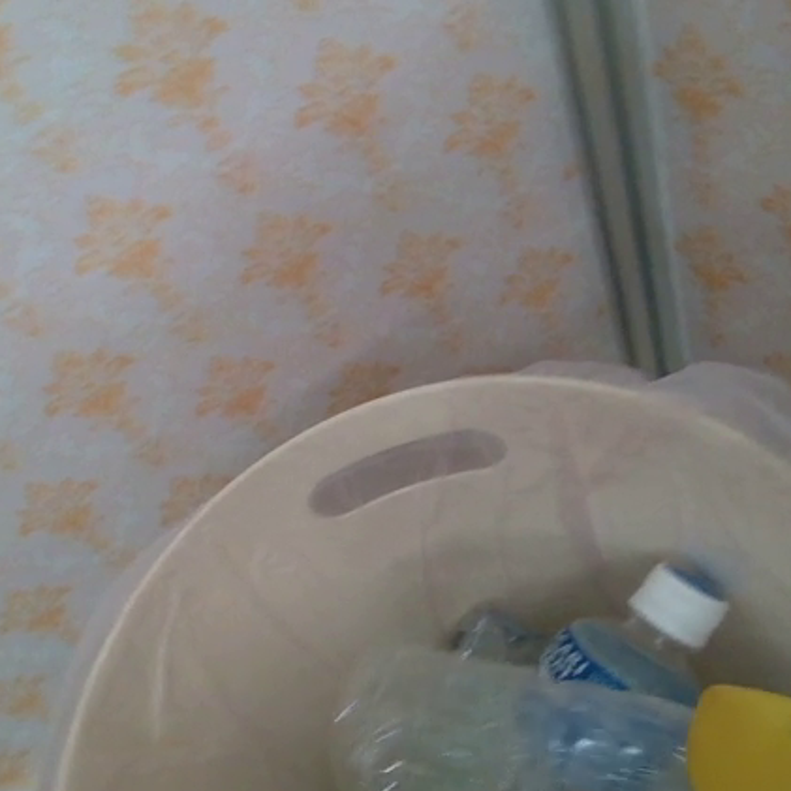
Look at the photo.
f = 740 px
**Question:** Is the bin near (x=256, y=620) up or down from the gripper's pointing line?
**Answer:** down

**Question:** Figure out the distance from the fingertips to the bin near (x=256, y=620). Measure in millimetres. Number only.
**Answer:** 254

